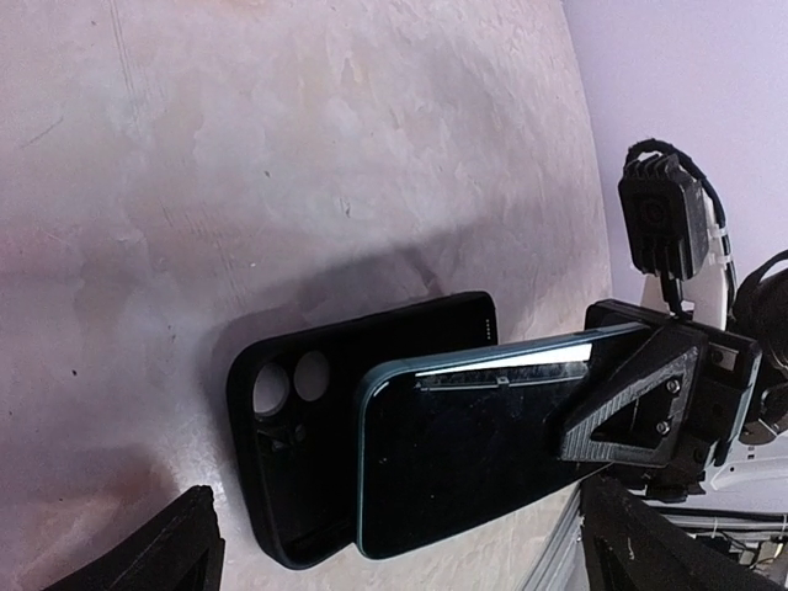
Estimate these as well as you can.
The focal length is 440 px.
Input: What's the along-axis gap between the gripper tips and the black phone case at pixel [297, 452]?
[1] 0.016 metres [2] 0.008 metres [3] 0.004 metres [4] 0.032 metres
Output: [4] 0.032 metres
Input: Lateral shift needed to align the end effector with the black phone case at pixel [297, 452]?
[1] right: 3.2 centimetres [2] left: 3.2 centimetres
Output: [2] left: 3.2 centimetres
